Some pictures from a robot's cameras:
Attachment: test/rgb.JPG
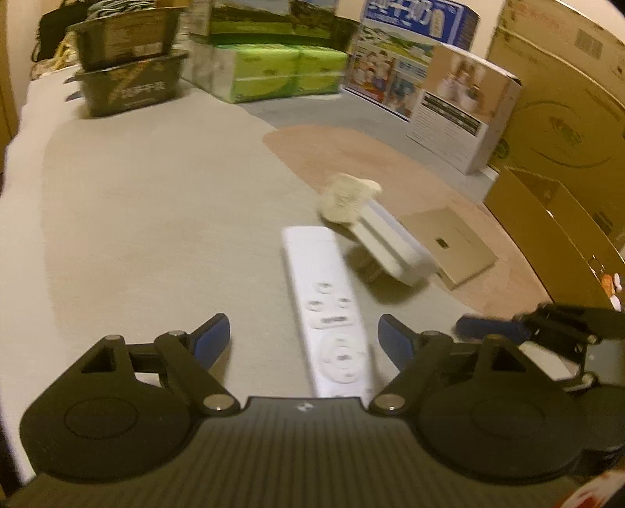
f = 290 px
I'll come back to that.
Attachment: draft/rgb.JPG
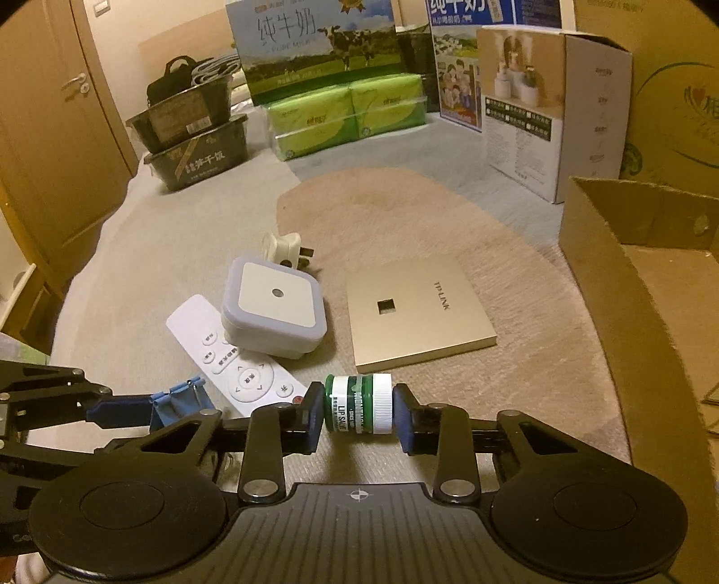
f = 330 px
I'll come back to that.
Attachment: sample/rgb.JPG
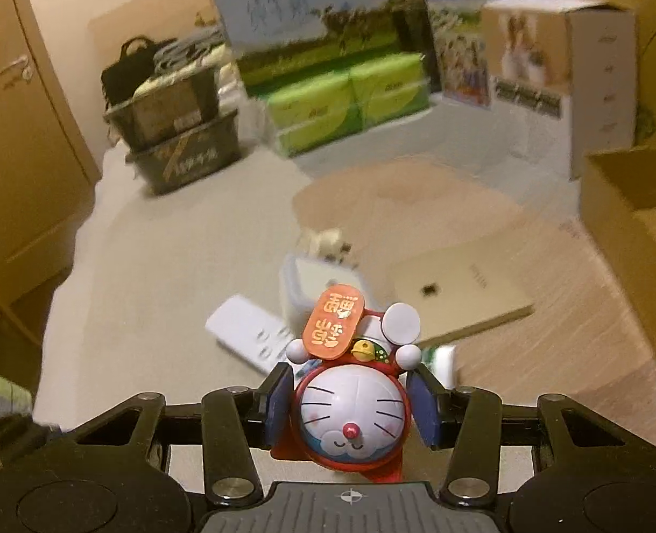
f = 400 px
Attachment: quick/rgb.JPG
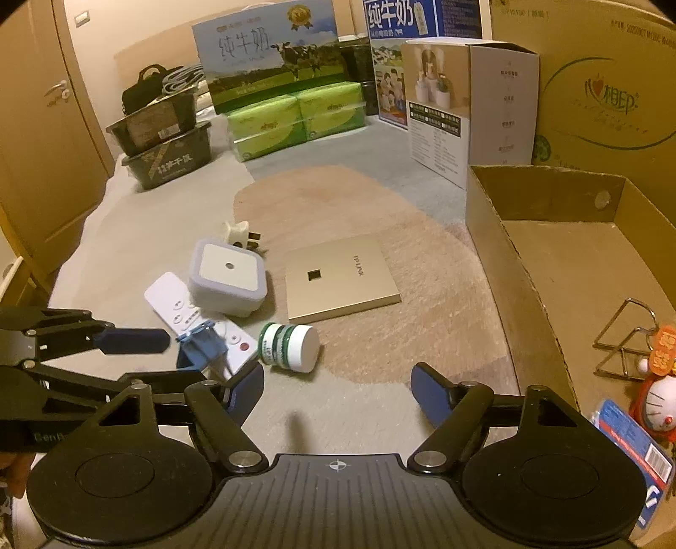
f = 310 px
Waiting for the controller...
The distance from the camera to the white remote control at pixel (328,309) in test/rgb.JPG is 0.178 m.
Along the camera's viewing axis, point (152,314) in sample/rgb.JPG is 0.369 m out.
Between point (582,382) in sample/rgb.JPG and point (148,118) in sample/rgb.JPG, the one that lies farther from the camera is point (148,118) in sample/rgb.JPG.
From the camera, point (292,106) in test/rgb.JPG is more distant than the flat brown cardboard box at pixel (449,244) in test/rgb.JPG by 0.192 m.
